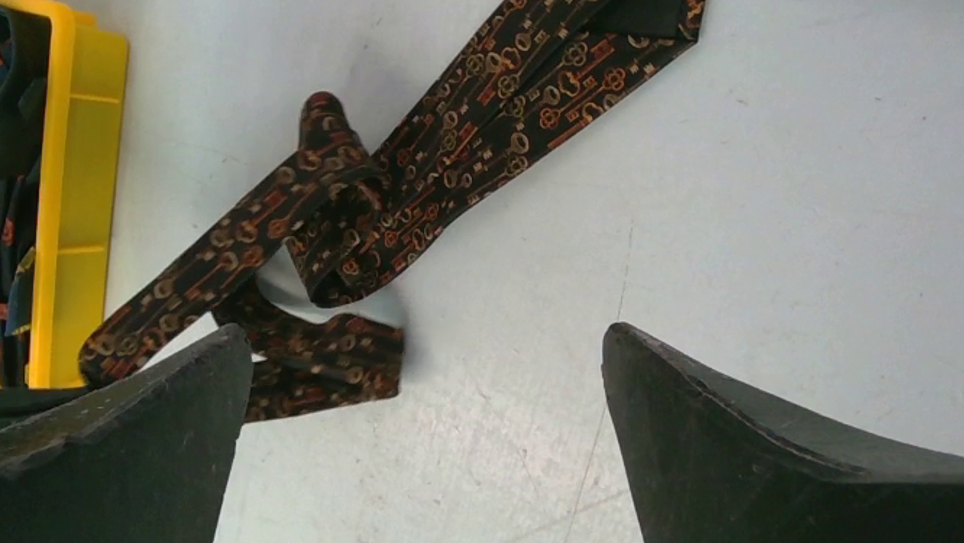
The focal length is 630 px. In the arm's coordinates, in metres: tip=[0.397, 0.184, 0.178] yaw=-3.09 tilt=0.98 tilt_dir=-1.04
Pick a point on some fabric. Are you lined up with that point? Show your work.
Fabric: at (598, 19)
Spot straight below the gripper: (634, 278)
Gap right in the image ≈ -0.014 m
Gap up in the image ≈ 0.117 m
Image right, in the arm's axes = (cos(yaw), sin(yaw)) = (cos(-3.09), sin(-3.09)) = (-0.999, -0.052)
Image up, in the arm's axes = (-sin(yaw), cos(yaw)) = (0.052, -0.999)
Move = gap right × image right + gap up × image up = -0.014 × (-0.999, -0.052) + 0.117 × (0.052, -0.999) = (0.020, -0.116) m
Goal = tip + move = (0.397, 0.184) + (0.020, -0.116) = (0.417, 0.068) m
Distance to move = √(0.020² + (-0.116)²) = 0.118 m
Lined up (within 0.02 m)? 0.118 ≥ 0.02, so no
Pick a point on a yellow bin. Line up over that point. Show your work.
Yellow bin: at (86, 80)
Spot straight below the gripper: (634, 278)
Gap right in the image ≈ -0.394 m
Gap up in the image ≈ 0.137 m
Image right, in the arm's axes = (cos(yaw), sin(yaw)) = (cos(-3.09), sin(-3.09)) = (-0.999, -0.052)
Image up, in the arm's axes = (-sin(yaw), cos(yaw)) = (0.052, -0.999)
Move = gap right × image right + gap up × image up = -0.394 × (-0.999, -0.052) + 0.137 × (0.052, -0.999) = (0.401, -0.116) m
Goal = tip + move = (0.397, 0.184) + (0.401, -0.116) = (0.798, 0.068) m
Distance to move = √(0.401² + (-0.116)²) = 0.417 m
Lined up before moving (within 0.02 m)? 0.417 ≥ 0.02, so no
